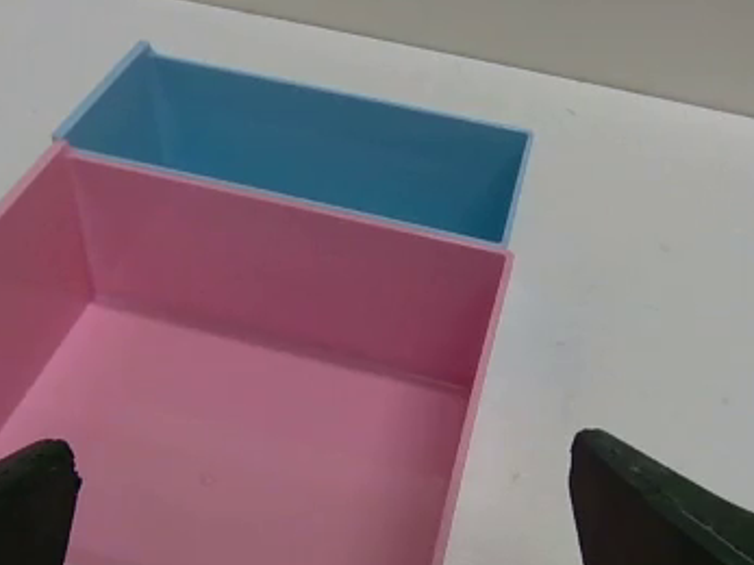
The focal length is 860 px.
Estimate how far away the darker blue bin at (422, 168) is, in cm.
33.6
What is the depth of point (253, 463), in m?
0.304
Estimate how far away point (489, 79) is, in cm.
49.8
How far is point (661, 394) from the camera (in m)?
0.345
